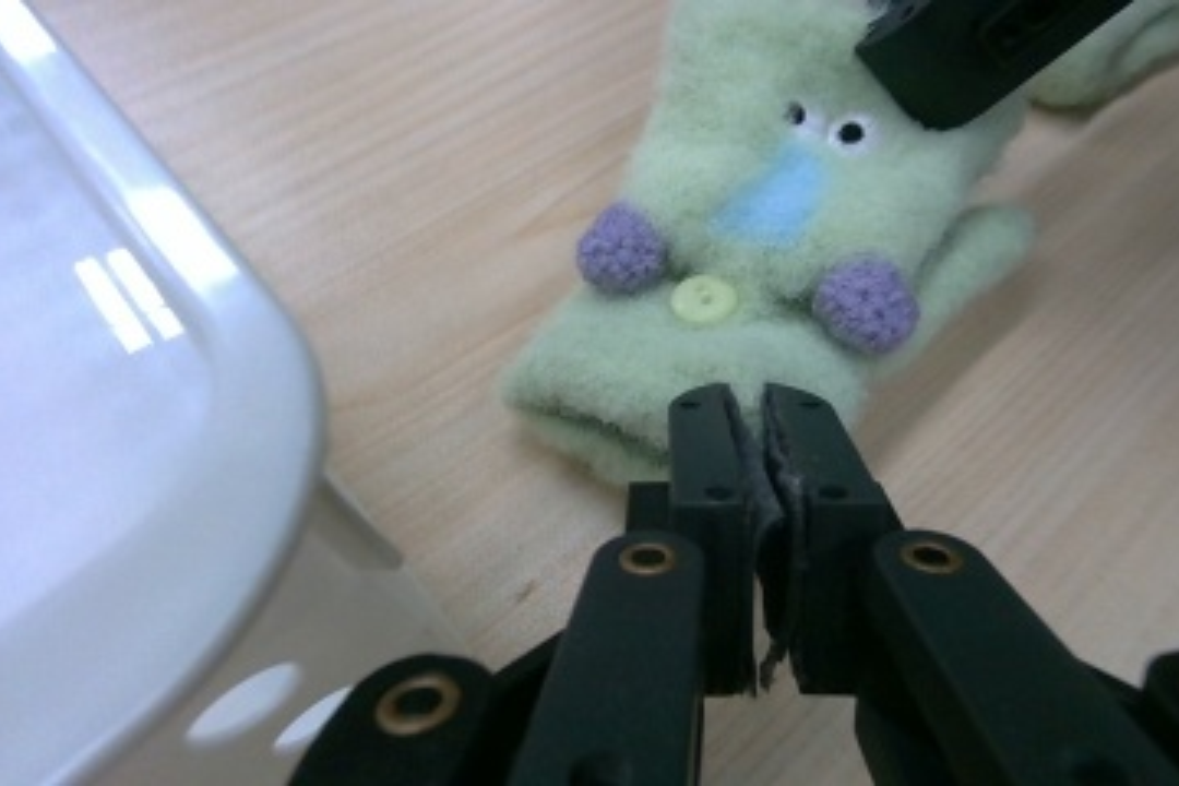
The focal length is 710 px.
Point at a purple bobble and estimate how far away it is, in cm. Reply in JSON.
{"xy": [862, 299], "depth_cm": 9.9}
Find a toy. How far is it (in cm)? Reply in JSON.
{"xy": [790, 247], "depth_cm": 10.6}
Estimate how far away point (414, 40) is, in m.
0.209
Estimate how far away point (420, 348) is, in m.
0.148
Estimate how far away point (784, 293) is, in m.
0.106
